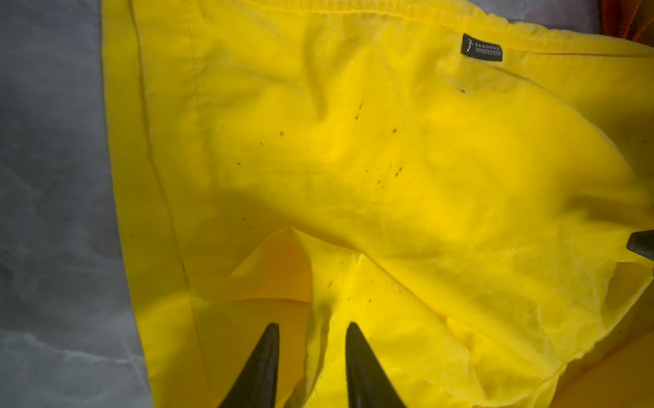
Input: If I'm looking through this camera, how far away is the yellow shorts located at (389, 159)? (in centimetres)
Output: approx. 14.6 cm
Input: If I'm looking through this camera, how far away is the small black label located at (482, 47)? (in centimetres)
Output: approx. 17.1 cm
Input: If I'm looking through this camera, how far away is the spot at (207, 368)? (in centimetres)
Output: approx. 12.2 cm
Input: If I'm looking through this camera, how far away is the spot at (234, 306)? (in centimetres)
Output: approx. 12.5 cm
Input: If I'm looking through this camera, how far away is the spot at (73, 58)? (in centimetres)
Output: approx. 10.8 cm
Input: If I'm looking through this camera, how far away is the spot at (173, 108)? (in centimetres)
Output: approx. 11.6 cm
